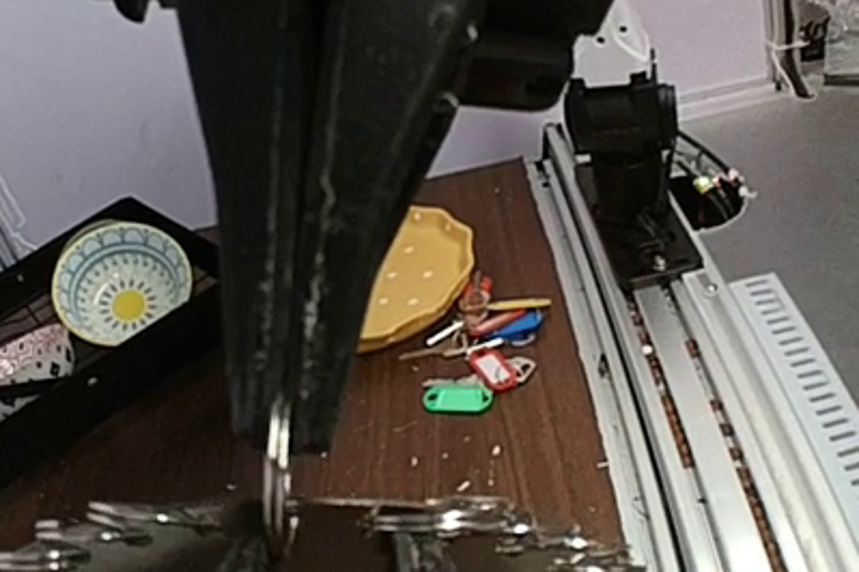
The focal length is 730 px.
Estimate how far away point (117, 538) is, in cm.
9.3
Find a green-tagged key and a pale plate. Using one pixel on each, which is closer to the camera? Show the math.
Green-tagged key: pixel (444, 396), depth ≈ 47.9 cm
Pale plate: pixel (123, 276), depth ≈ 64.3 cm
Compare the depths: 47.9 < 64.3
Closer to the camera: green-tagged key
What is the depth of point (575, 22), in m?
0.128
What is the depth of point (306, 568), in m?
0.094
